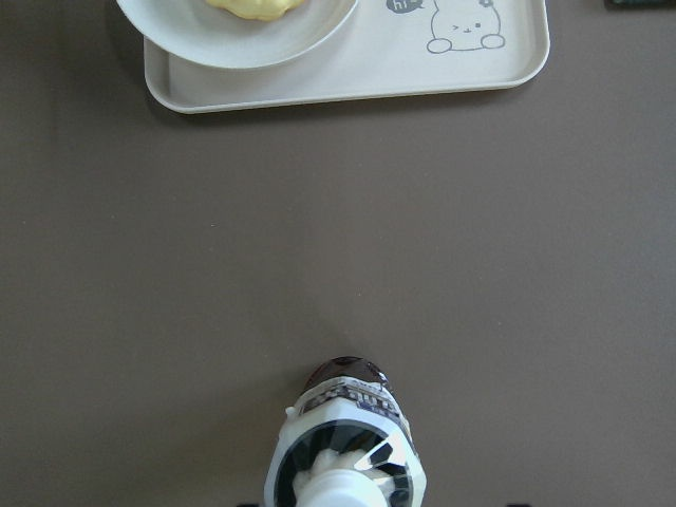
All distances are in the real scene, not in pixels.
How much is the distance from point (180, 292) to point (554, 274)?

~277mm

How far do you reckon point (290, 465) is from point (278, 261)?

~203mm

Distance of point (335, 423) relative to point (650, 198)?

~309mm

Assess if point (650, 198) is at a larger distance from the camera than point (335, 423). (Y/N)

Y

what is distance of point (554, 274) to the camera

~357mm

